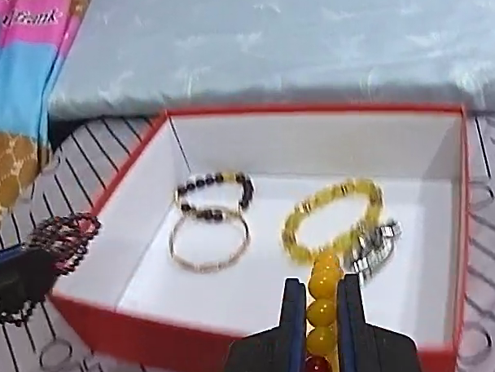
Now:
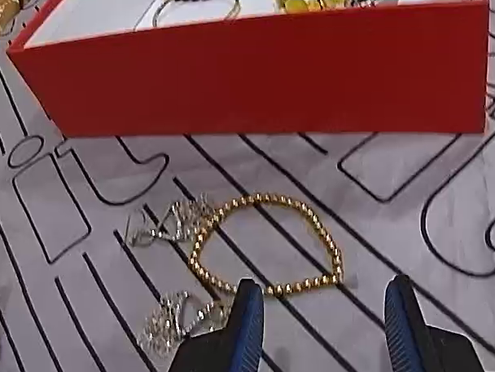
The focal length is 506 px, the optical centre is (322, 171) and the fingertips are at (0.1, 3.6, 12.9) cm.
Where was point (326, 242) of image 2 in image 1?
out of view
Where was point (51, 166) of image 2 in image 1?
out of view
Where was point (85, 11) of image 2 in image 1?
[108, 238]
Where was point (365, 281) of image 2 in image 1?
out of view
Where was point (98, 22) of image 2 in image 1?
[120, 252]
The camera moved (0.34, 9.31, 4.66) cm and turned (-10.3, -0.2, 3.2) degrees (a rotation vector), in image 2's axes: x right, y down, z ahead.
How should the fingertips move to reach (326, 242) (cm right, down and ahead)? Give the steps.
In image 1: out of view, so can't triangulate
Depth ≈ 19.2 cm
Right of the camera = (x - centre x) * depth / focal length = (326 - 322) * 19.2 / 506 = 0.2 cm
Down from the camera = (y - centre y) * depth / focal length = (242 - 171) * 19.2 / 506 = 2.7 cm
Offset = (right, down, depth) - fingertips = (0.2, 2.7, 19.2) - (0.1, 3.6, 12.9) = (0.1, -0.9, 6.3) cm
Is that point where the fingertips would close? no
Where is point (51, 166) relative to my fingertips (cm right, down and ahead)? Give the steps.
In image 1: out of view, so can't triangulate
Depth ≈ 25.5 cm
Right of the camera ≈ -15.2 cm
Down from the camera ≈ -0.3 cm
Offset = (right, down, depth) - fingertips = (-15.2, -0.3, 25.5) - (0.1, 3.6, 12.9) = (-15.3, -3.9, 12.6) cm
Is that point where the fingertips would close? no
